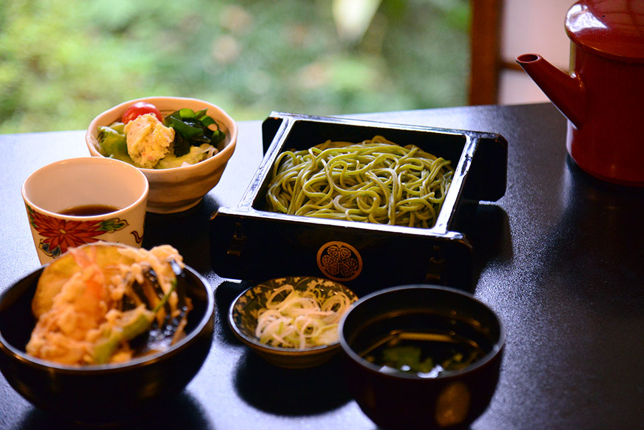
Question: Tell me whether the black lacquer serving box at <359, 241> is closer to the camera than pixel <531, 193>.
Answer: Yes.

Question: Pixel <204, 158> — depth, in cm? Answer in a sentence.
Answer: Looking through the camera, pixel <204, 158> is about 84 centimetres away.

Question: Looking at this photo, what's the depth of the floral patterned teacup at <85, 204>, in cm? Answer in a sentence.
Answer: The depth of the floral patterned teacup at <85, 204> is 79 centimetres.

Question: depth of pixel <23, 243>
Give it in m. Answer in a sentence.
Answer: Along the camera's viewing axis, pixel <23, 243> is 0.83 metres out.

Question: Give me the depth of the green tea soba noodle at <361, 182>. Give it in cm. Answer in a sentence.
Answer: The green tea soba noodle at <361, 182> lies at roughly 81 centimetres from the camera.

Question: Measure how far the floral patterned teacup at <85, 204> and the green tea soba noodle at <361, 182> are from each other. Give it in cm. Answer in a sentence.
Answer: The segment joining the floral patterned teacup at <85, 204> and the green tea soba noodle at <361, 182> has a length of 19 centimetres.

